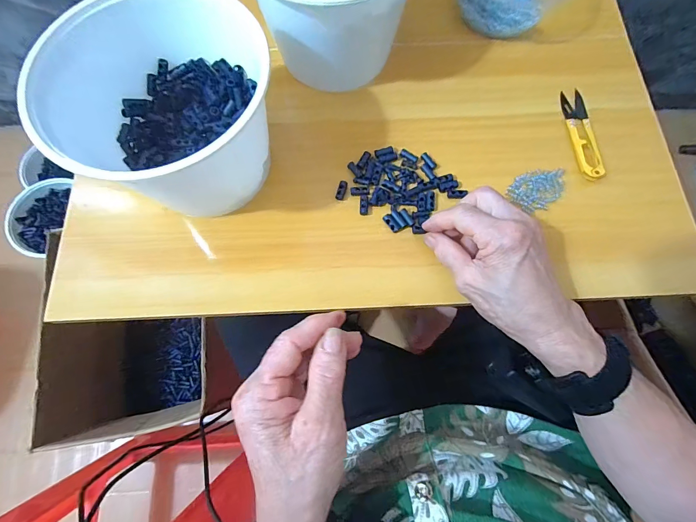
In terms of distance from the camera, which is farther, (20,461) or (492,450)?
(20,461)

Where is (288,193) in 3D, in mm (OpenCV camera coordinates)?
(-60, -67, 340)

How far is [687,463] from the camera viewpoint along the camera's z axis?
0.225 meters

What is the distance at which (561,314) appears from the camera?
248 mm

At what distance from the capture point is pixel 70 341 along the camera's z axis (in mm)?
583

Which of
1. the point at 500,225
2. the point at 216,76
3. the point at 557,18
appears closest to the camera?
the point at 500,225

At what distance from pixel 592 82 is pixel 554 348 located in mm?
304

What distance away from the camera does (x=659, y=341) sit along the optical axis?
0.781 metres

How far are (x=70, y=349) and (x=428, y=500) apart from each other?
2.067ft

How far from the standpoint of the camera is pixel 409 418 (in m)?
0.328

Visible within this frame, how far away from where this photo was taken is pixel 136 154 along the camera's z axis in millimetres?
316

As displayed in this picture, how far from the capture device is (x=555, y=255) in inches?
12.37

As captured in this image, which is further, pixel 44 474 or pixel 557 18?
pixel 44 474

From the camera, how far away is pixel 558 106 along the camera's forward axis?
363 mm

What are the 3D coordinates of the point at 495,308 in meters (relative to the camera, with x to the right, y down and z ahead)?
(0.109, 0.035, 0.252)

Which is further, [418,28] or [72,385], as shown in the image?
[72,385]

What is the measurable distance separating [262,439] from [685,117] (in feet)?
4.579

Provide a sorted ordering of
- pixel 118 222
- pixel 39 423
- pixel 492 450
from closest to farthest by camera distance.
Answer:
pixel 492 450 → pixel 118 222 → pixel 39 423

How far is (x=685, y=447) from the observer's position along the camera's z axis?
22.8 centimetres

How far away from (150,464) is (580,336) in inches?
33.82

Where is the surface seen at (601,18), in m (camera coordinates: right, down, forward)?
(0.295, -0.282, 0.396)

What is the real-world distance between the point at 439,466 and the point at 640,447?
141mm

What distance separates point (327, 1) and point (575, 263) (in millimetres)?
309
